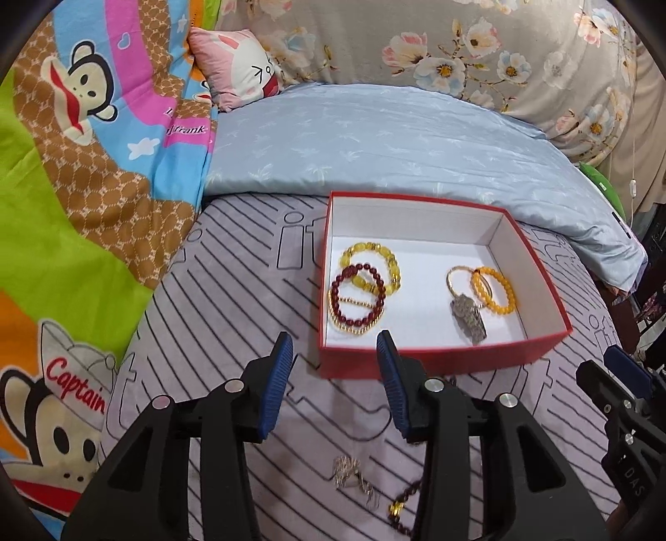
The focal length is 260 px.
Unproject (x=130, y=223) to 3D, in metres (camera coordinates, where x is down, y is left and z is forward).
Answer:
(-0.069, 0.298, 0.285)

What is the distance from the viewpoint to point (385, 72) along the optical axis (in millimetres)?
802

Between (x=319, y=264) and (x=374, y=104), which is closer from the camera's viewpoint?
(x=319, y=264)

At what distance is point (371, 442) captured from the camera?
0.166 metres

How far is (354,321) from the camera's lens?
235 mm

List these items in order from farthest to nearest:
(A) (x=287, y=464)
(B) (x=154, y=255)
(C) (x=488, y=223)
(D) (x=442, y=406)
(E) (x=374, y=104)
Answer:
(E) (x=374, y=104) → (B) (x=154, y=255) → (C) (x=488, y=223) → (A) (x=287, y=464) → (D) (x=442, y=406)

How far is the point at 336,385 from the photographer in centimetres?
19.9

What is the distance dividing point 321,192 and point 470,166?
0.302 m

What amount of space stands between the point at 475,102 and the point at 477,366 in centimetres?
116.2

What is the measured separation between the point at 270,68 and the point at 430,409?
1.078m

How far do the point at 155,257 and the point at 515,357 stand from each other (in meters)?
0.457

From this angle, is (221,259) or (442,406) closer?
(442,406)

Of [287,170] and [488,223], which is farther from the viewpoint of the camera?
[287,170]

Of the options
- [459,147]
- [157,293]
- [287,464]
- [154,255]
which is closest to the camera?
[287,464]

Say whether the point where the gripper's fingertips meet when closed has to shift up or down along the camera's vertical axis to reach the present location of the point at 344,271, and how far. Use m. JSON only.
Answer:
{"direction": "up", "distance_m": 0.033}

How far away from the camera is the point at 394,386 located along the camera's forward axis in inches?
3.24

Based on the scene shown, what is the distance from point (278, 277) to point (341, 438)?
175 millimetres

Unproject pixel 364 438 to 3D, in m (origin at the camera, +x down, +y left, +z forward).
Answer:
(0.132, -0.025, 0.168)

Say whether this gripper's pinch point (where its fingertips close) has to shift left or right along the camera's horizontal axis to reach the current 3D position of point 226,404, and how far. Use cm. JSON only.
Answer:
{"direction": "left", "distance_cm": 3.2}

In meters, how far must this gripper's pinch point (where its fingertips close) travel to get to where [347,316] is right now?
0.111

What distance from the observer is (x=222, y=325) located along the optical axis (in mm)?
230

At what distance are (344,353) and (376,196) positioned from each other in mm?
184

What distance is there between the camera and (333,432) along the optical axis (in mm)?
171

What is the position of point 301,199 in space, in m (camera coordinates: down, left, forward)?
(-0.105, 0.048, 0.370)

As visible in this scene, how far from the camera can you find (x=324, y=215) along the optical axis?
1.139ft

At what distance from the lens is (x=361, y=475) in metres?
0.147

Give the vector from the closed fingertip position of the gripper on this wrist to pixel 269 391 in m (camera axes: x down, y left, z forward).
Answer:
(0.006, 0.021, -0.053)
